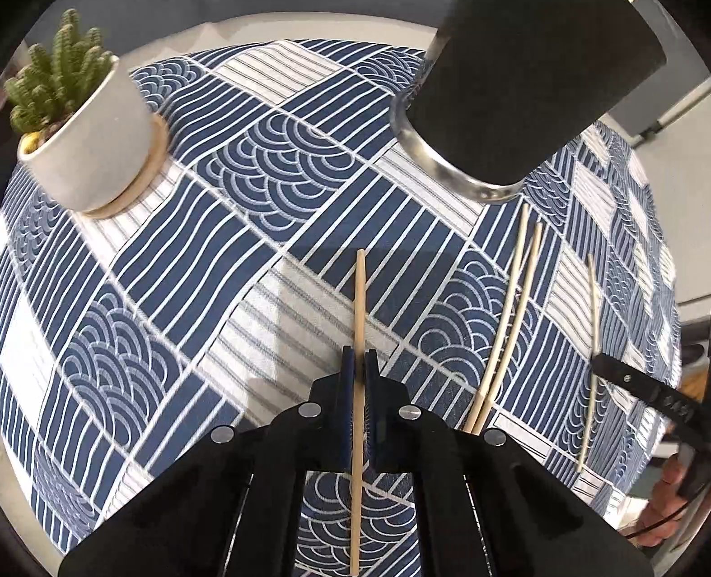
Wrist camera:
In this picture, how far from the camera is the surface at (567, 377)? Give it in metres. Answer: 0.152 m
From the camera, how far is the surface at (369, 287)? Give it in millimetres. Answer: 133 mm
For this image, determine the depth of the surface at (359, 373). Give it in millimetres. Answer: 122 mm
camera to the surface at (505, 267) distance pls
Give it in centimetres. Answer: 15.2 cm
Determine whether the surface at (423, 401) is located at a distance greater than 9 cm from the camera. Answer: yes
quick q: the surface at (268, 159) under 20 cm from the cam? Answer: yes
